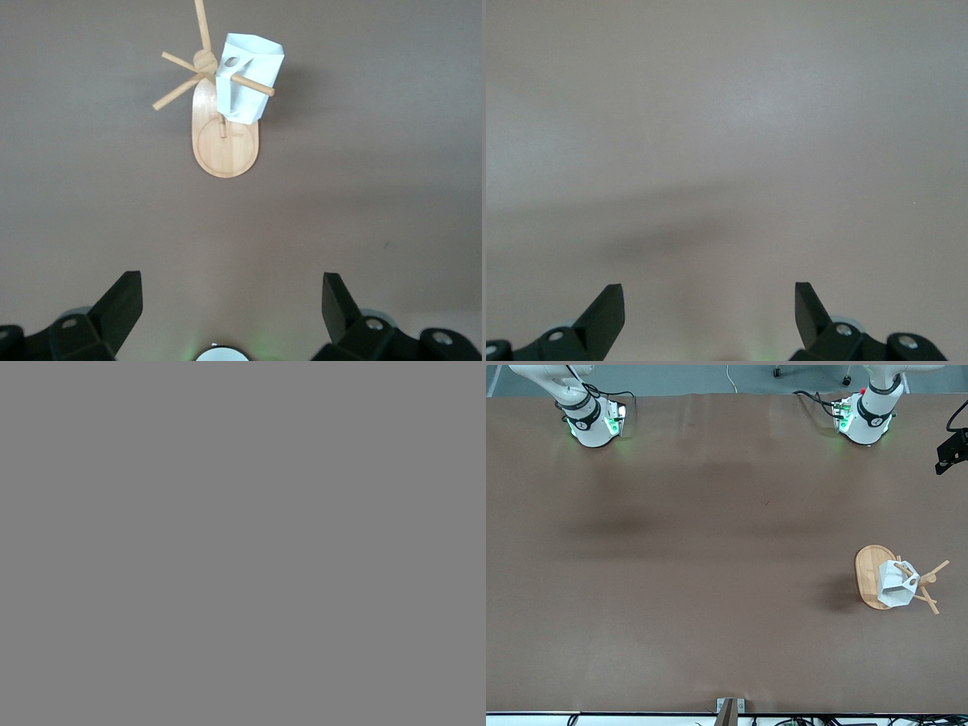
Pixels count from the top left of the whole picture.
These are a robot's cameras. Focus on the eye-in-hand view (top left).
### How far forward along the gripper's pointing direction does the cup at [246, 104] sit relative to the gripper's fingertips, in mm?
268 millimeters

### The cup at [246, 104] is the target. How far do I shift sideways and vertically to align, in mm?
right by 3 millimeters and up by 136 millimeters

